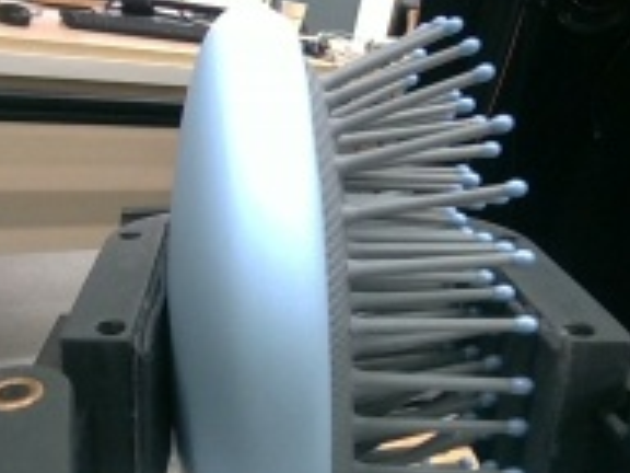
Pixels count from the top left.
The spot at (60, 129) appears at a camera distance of 1.3m.
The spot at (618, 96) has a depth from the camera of 1.4m.
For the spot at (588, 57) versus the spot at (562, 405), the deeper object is the spot at (588, 57).
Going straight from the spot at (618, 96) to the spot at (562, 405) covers 1.4m.
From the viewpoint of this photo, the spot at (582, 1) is 1.4m away.
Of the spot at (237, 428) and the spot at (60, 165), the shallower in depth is the spot at (237, 428).
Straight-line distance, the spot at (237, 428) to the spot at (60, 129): 1.3m.
